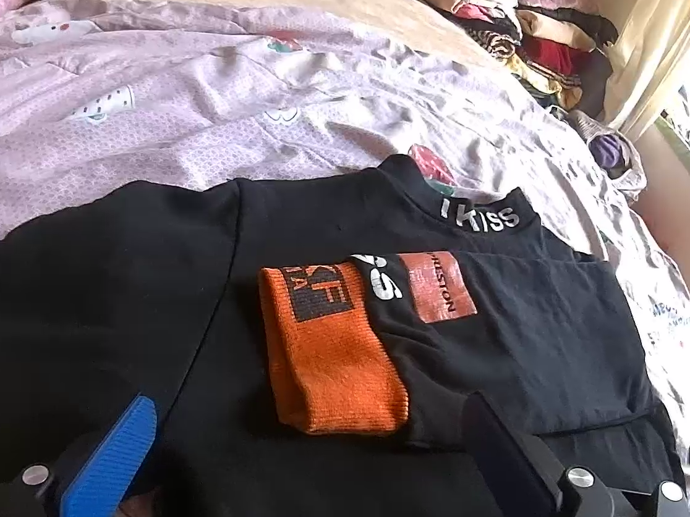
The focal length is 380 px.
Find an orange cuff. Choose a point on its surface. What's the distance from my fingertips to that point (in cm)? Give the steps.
Where the fingertips would meet: at (305, 392), depth ≈ 13.1 cm
Orange cuff: at (332, 374), depth ≈ 15.6 cm
Ahead = object depth - fingertip depth = 15.6 - 13.1 = 2.5 cm
Right of the fingertips ≈ 1.1 cm
Down from the fingertips ≈ -0.1 cm
Distance = sqrt(ahead^2 + right^2 + down^2) = sqrt(2.5^2 + 1.1^2 + (-0.1)^2) = 2.7 cm
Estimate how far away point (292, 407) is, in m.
0.15
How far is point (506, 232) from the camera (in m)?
0.28
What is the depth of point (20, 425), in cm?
11.1
